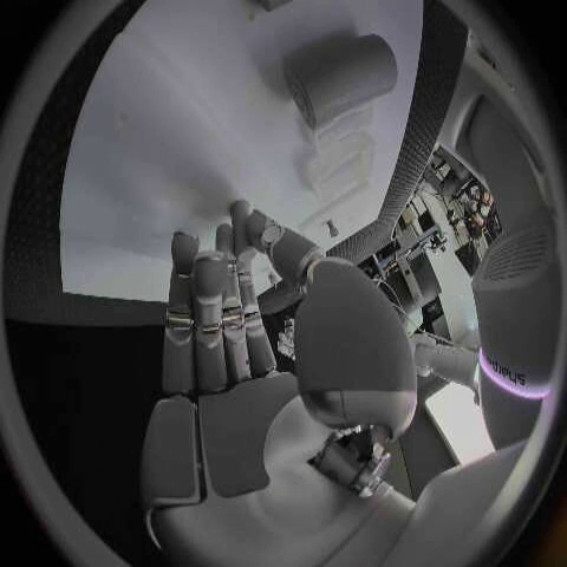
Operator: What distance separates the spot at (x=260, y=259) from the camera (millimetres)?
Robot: ~247 millimetres
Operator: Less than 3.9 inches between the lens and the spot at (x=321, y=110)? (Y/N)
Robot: Y
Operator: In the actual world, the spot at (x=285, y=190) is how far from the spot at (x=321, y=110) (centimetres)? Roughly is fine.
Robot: ~9 centimetres
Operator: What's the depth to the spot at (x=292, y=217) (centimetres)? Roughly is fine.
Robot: ~19 centimetres
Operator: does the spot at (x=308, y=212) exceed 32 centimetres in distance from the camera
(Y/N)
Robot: N
